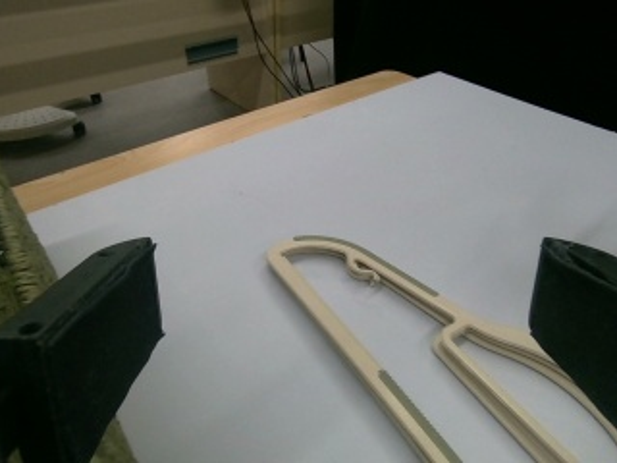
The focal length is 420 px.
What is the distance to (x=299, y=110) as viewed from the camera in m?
0.602

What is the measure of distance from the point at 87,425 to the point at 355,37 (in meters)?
1.477

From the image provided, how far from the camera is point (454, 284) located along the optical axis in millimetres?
327

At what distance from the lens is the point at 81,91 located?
4.247 ft

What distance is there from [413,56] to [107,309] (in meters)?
1.364

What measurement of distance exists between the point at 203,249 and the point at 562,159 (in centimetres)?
40.8

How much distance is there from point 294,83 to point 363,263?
5.395 feet

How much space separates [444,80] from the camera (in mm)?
659

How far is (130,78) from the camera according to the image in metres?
1.364

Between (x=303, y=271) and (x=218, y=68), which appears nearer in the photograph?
(x=303, y=271)

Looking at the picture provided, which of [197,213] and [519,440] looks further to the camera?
[197,213]

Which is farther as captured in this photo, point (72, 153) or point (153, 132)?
point (153, 132)

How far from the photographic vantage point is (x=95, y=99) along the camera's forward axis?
6.460 feet

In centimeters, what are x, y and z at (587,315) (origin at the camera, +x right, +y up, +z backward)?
(5.2, -1.6, -7.9)

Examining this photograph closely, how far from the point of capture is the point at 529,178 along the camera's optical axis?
1.461 ft

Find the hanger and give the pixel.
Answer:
(452, 323)

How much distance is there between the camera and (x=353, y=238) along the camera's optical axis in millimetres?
367

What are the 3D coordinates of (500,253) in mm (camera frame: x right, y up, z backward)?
(162, -19, -356)
